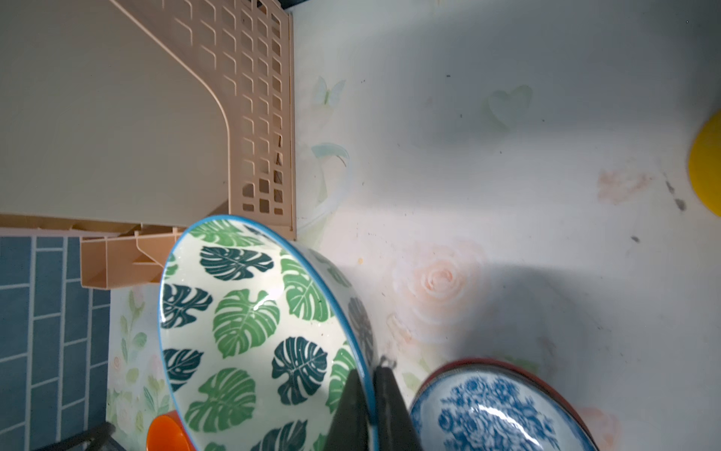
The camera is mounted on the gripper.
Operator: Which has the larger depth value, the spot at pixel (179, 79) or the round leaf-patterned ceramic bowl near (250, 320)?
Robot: The spot at pixel (179, 79).
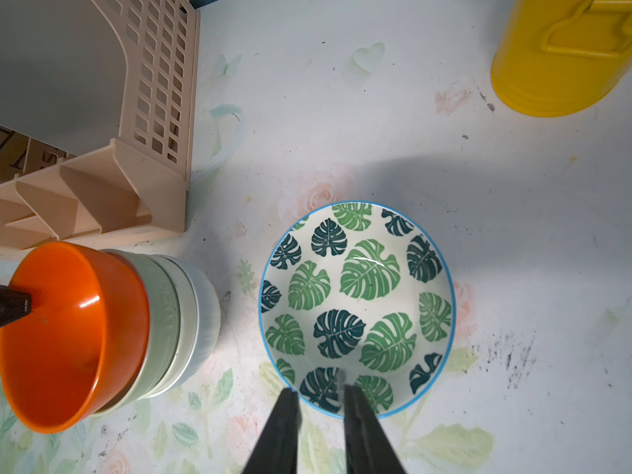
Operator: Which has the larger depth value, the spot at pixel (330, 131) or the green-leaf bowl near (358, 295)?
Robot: The spot at pixel (330, 131).
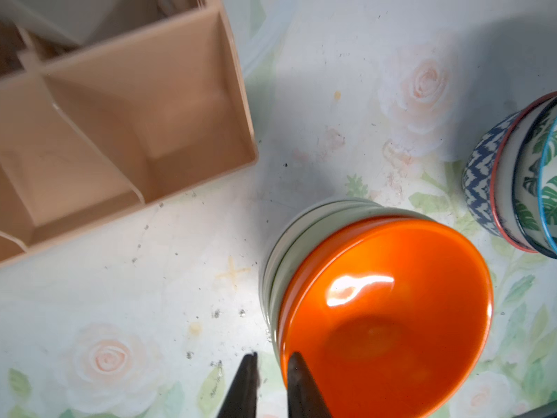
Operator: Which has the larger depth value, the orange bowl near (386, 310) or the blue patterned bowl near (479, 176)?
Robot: The blue patterned bowl.
